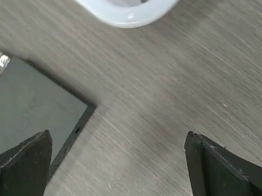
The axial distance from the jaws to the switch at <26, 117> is 9.9 cm.
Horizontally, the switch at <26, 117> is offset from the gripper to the left.
